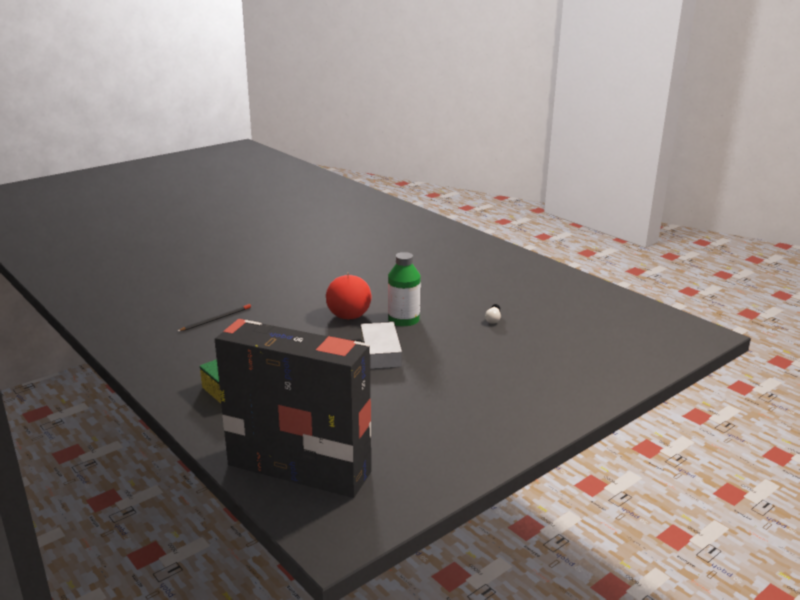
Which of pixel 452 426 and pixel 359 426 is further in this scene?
pixel 452 426

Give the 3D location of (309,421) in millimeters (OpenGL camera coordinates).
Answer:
(-112, -150, -1006)

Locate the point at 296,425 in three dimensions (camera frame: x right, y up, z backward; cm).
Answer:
(-13.0, -15.7, -101.6)

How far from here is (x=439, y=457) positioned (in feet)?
3.64

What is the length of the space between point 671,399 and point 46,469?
67.02 inches

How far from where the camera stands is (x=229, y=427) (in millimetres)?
1061

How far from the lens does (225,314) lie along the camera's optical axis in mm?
1480

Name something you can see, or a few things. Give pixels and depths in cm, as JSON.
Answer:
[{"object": "box", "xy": [296, 405], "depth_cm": 100.3}, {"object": "pencil", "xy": [215, 317], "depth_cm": 146.7}]

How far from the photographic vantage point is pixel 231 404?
1042mm

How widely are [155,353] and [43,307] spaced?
30.8 centimetres

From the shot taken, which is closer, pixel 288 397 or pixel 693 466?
pixel 288 397

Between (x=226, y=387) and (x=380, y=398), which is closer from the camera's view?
(x=226, y=387)

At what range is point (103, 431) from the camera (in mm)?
2182

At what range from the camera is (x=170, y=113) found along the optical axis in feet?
7.89

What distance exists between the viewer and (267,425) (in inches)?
40.73

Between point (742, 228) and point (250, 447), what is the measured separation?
298.6cm

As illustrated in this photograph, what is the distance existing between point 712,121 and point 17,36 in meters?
2.63

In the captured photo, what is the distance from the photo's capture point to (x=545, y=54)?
141.70 inches
